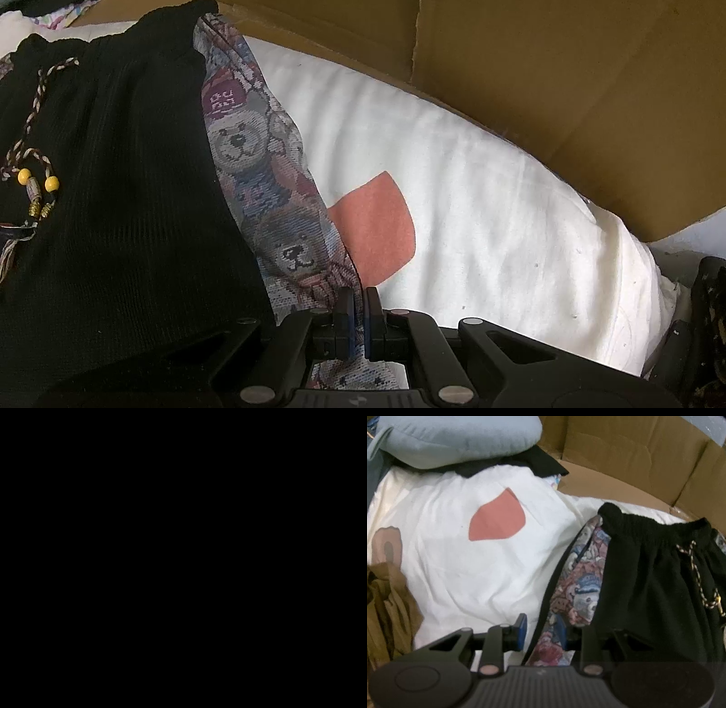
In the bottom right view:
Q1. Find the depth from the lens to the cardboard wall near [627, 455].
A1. 11.3 inches.

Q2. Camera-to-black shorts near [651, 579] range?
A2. 7.8 inches.

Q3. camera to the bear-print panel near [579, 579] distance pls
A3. 7.2 inches.

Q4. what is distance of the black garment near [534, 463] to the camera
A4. 11.3 inches.

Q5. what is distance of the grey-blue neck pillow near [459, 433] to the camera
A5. 7.4 inches.

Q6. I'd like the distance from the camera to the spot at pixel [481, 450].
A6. 8.9 inches.

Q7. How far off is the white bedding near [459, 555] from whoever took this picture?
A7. 7.6 inches.

